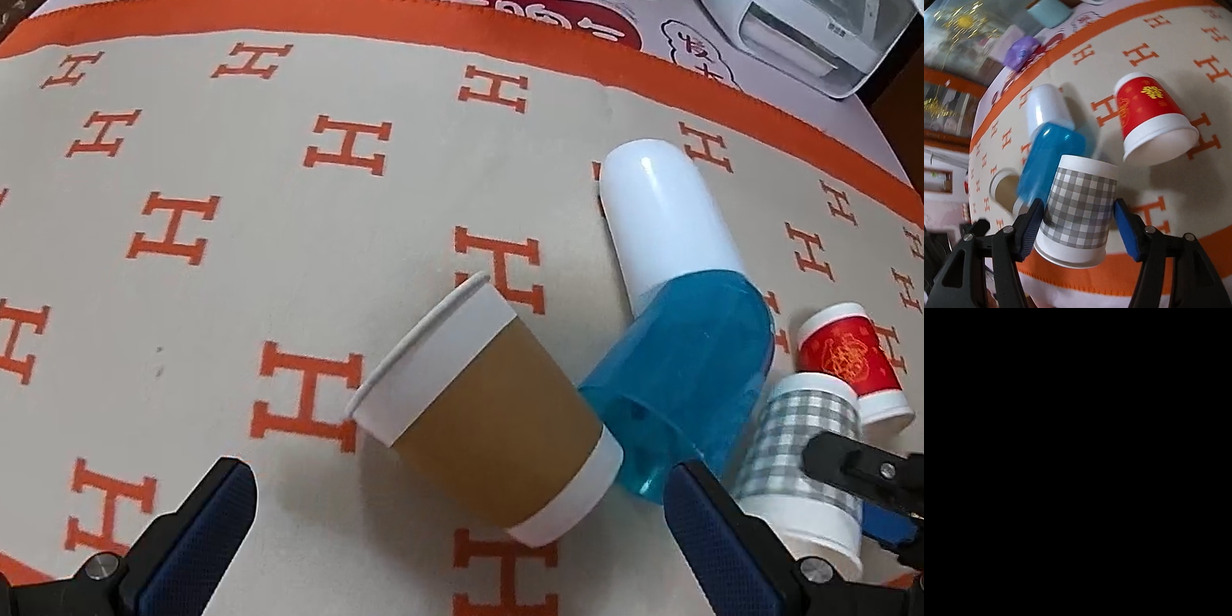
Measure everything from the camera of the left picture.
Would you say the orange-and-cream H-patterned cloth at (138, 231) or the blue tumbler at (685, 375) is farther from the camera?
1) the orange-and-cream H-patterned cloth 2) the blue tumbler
1

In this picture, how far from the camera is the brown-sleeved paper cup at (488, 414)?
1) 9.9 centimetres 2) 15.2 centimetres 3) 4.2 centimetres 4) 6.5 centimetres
2

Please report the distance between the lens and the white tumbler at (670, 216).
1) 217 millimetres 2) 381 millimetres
1

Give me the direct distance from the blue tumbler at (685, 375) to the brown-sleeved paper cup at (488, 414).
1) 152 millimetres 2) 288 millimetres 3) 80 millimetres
3

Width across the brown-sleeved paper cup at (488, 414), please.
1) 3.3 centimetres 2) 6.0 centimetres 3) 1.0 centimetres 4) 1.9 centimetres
2

